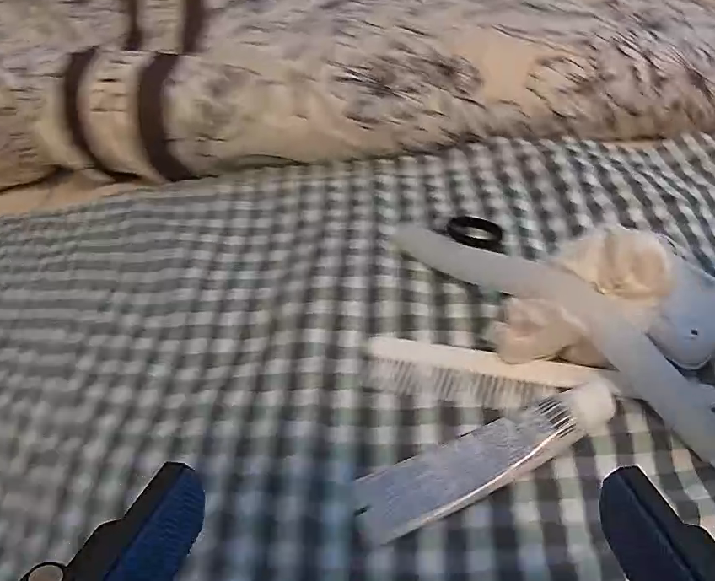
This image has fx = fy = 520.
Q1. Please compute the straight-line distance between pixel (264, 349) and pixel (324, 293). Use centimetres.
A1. 4.9 cm.

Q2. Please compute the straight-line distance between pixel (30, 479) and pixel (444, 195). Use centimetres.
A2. 31.9 cm.

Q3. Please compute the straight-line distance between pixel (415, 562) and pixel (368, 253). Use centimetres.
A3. 19.3 cm.

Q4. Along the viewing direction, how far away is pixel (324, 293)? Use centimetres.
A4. 29.8 cm.

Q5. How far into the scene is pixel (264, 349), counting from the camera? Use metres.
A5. 0.274 m.

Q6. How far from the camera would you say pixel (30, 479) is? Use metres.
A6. 0.224 m.

